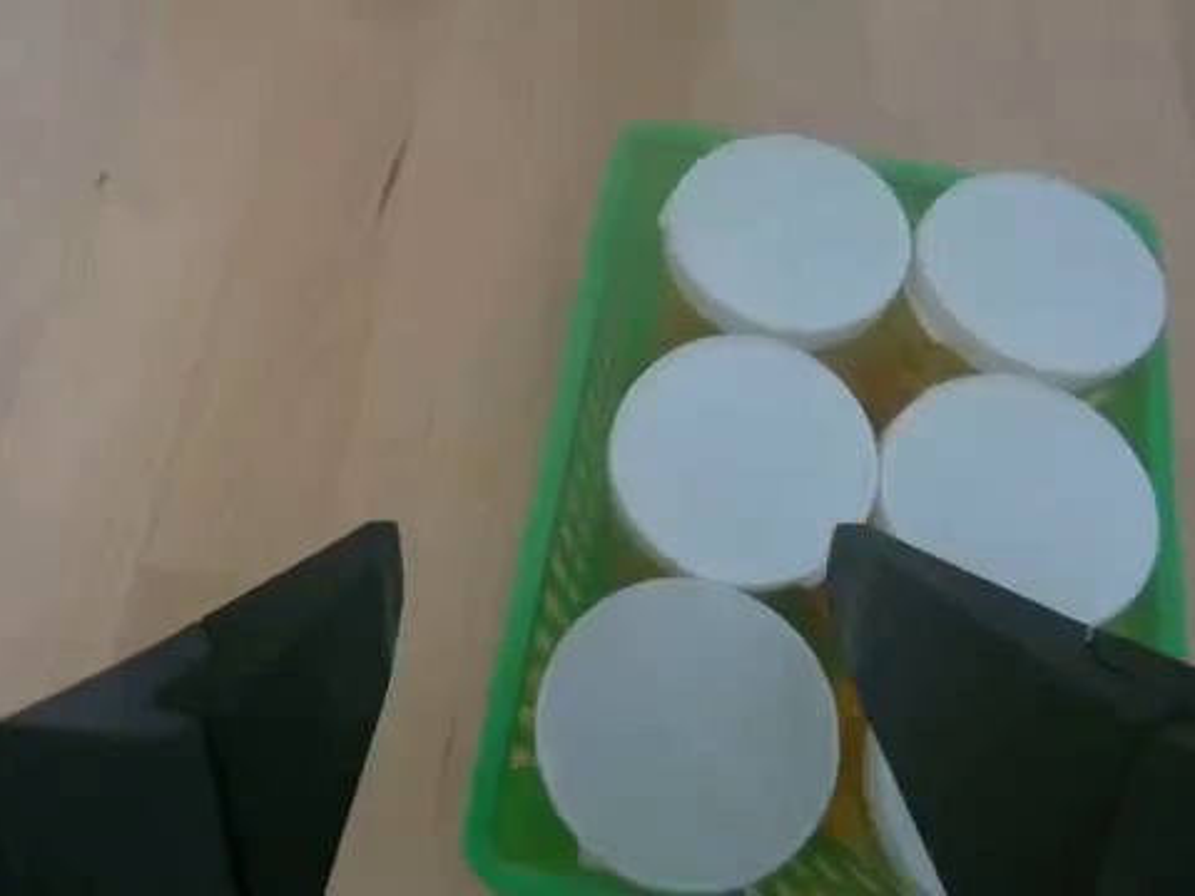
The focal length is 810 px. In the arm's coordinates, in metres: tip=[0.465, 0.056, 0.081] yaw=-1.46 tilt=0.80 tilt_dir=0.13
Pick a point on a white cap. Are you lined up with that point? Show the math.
White cap: at (690, 750)
Going straight down, the gripper lands at: (604, 616)
Error right in the image ≈ 0.012 m
Error up in the image ≈ -0.019 m
Image right, in the arm's axes = (cos(yaw), sin(yaw)) = (cos(-1.46), sin(-1.46)) = (0.111, -0.994)
Image up, in the arm's axes = (-sin(yaw), cos(yaw)) = (0.994, 0.111)
Move = error right · image right + error up · image up = 0.012 · (0.111, -0.994) + (-0.019) · (0.994, 0.111) = (-0.018, -0.014) m
New position = tip + move = (0.465, 0.056) + (-0.018, -0.014) = (0.447, 0.042) m
Length of the move = √((-0.018)² + (-0.014)²) = 0.023 m
Lined up (within 0.02 m)? 0.023 ≥ 0.02, so no
